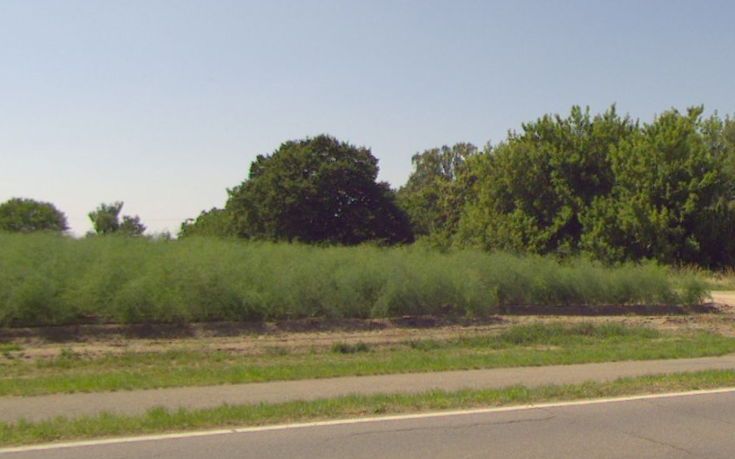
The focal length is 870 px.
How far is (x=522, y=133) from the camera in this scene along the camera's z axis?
2645 inches

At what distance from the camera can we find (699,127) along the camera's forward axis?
60286 millimetres

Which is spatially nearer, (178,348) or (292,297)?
(178,348)

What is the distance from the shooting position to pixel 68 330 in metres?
17.2

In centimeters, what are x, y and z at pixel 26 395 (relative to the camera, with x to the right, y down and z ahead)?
(-423, 201, 1140)

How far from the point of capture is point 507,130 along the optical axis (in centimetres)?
7069

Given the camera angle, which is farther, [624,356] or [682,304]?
[682,304]

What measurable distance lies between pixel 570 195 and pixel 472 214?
7817 millimetres

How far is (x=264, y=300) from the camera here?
62.5 feet

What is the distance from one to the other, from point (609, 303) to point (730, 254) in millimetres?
37333

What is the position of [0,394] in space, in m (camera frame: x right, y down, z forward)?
(-4.60, 2.01, 11.53)

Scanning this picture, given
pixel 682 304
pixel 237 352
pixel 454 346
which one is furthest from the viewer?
pixel 682 304

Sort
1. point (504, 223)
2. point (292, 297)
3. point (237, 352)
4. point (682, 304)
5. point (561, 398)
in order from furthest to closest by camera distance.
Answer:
1. point (504, 223)
2. point (682, 304)
3. point (292, 297)
4. point (237, 352)
5. point (561, 398)

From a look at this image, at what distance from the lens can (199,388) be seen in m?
11.7

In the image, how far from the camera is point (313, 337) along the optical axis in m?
17.6

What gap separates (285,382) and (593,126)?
5554 cm

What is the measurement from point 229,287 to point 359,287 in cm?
413

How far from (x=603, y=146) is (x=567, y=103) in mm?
4204

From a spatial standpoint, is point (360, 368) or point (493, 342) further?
point (493, 342)

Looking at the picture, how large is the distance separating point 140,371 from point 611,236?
163 ft

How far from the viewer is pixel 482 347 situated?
1746 centimetres

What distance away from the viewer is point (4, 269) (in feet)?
62.5

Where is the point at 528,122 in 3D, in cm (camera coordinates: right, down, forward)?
(1270, -807, 6701)
